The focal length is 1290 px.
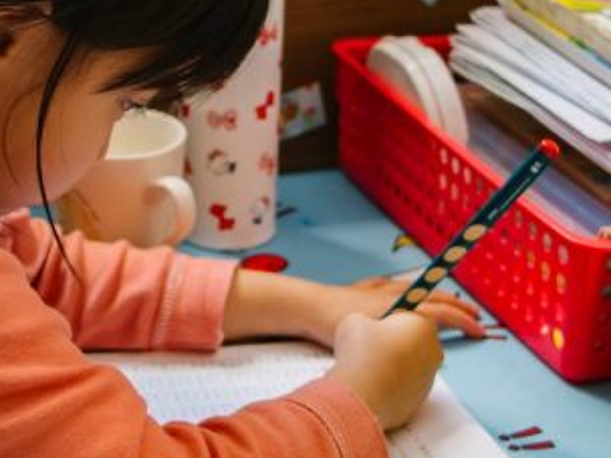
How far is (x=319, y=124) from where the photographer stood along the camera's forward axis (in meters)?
1.20

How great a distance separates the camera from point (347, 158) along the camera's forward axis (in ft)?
3.86

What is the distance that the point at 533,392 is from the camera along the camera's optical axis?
85 centimetres

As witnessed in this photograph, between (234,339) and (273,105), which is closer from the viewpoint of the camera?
(234,339)

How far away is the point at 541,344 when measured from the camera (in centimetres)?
89

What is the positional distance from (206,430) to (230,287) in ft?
0.67

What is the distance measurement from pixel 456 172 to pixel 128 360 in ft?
0.99

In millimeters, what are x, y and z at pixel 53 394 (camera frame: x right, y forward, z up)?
(-111, 566, -73)

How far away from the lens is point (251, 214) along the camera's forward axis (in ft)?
3.40

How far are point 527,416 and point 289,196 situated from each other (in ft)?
1.26

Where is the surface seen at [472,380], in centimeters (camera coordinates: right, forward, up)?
(11, 86, -10)

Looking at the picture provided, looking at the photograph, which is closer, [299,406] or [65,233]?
[299,406]

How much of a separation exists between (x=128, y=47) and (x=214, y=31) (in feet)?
0.15

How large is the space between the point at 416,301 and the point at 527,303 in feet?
0.39

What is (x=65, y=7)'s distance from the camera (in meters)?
0.56

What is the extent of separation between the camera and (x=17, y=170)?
24.7 inches

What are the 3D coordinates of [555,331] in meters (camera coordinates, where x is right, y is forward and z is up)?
(0.17, 0.86, -0.07)

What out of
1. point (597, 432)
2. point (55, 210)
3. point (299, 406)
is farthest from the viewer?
point (55, 210)

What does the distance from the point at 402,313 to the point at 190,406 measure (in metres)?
0.14

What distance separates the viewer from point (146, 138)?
1.01 meters

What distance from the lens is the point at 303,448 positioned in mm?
652

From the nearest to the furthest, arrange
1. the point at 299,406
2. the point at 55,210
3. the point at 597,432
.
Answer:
the point at 299,406 → the point at 597,432 → the point at 55,210

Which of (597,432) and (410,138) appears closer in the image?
(597,432)
